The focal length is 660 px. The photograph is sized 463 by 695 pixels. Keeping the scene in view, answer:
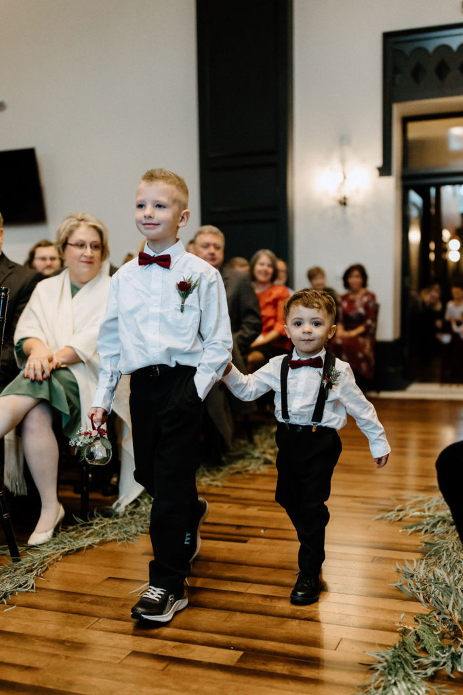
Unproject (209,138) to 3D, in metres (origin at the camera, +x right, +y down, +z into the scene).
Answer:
(-0.26, -2.46, 7.80)

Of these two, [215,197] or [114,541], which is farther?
[215,197]

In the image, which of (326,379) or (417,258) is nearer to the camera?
(326,379)

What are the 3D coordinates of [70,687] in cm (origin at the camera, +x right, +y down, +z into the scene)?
(-43, 90, 175)

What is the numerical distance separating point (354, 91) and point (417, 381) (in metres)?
3.52

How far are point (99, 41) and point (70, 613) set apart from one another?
7.96 m

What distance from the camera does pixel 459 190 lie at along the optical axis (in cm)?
795

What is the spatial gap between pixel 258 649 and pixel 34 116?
8.43 meters

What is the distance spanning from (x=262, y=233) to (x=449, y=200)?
242 centimetres

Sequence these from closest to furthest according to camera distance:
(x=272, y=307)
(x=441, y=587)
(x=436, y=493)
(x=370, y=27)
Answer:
(x=441, y=587)
(x=436, y=493)
(x=272, y=307)
(x=370, y=27)

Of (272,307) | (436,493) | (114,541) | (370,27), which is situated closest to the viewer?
(114,541)

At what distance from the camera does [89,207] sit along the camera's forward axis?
8695 millimetres

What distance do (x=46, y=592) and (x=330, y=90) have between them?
6586 millimetres

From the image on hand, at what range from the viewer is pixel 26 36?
28.9 ft

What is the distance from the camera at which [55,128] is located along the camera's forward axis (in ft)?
28.8

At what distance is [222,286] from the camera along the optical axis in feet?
7.54

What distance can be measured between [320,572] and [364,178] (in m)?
5.73

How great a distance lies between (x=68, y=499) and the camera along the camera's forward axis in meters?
3.49

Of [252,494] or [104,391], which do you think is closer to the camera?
[104,391]

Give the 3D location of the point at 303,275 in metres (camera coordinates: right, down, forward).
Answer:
(0.84, -0.83, 7.70)

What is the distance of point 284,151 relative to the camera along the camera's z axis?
7.48m

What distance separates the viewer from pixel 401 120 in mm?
7750

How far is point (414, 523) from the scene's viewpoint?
3031 mm
